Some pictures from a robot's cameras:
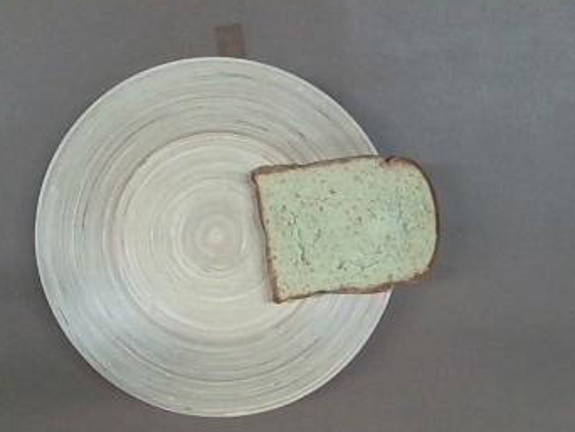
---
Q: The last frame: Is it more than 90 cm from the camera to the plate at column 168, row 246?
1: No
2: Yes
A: 1
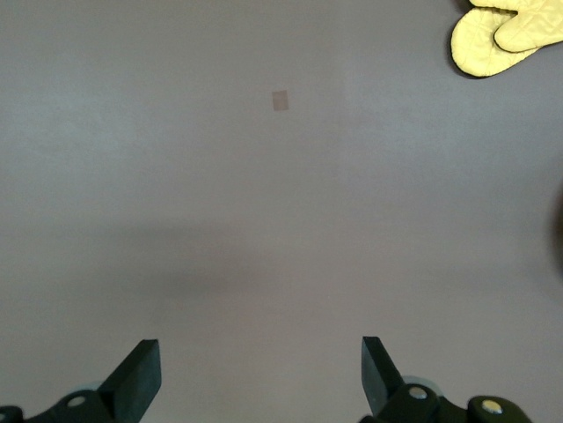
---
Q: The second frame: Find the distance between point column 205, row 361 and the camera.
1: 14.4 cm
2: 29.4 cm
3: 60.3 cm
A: 3
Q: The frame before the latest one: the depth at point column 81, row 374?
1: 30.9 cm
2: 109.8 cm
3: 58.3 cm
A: 3
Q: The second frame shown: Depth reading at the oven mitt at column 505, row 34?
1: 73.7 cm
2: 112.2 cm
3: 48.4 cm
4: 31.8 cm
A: 3
